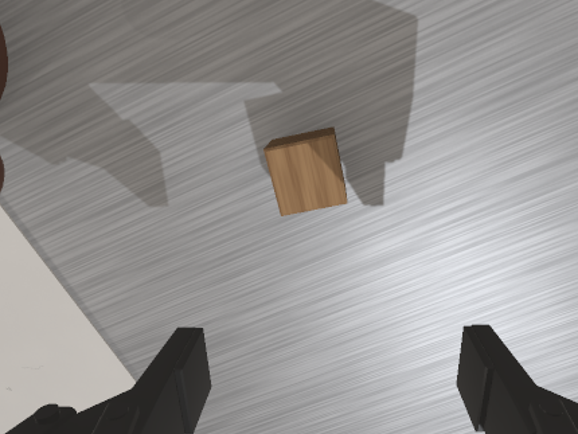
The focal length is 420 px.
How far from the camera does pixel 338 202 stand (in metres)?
0.155

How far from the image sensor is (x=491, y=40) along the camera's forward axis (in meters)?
0.156

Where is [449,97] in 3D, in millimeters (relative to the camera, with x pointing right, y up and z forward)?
(64, 47, 164)

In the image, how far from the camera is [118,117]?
0.591 feet

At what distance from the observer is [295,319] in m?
0.202

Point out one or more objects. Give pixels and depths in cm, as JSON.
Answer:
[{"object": "block", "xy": [307, 171], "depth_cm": 15.3}]

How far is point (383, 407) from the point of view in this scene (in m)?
0.215

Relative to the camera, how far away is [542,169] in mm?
168

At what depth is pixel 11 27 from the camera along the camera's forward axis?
17.4cm

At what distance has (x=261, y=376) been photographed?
21.5cm

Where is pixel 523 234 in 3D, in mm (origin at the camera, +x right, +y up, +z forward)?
(105, -8, 177)

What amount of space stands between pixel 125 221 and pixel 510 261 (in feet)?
0.575
